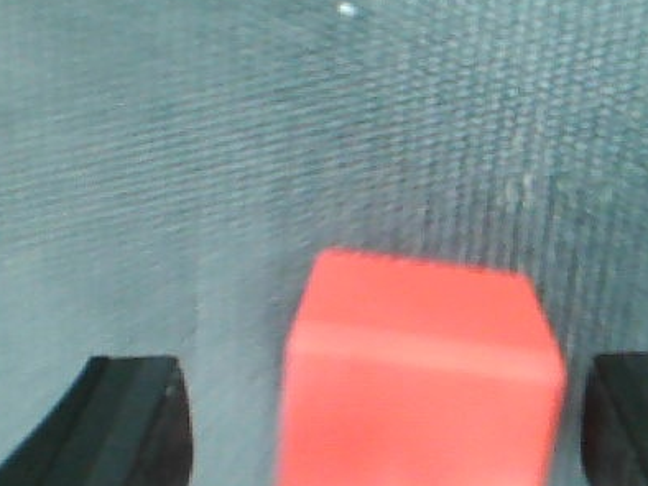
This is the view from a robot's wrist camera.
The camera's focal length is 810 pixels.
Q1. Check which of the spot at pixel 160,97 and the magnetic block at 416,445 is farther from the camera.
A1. The spot at pixel 160,97

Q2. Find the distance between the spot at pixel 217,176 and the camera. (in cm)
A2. Approximately 13.5 cm

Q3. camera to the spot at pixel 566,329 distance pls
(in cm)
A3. Approximately 13.5 cm

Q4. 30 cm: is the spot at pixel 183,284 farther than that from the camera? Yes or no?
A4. No

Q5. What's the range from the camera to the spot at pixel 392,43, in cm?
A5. Approximately 12.4 cm

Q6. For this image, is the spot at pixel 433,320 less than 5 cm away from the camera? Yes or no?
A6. No

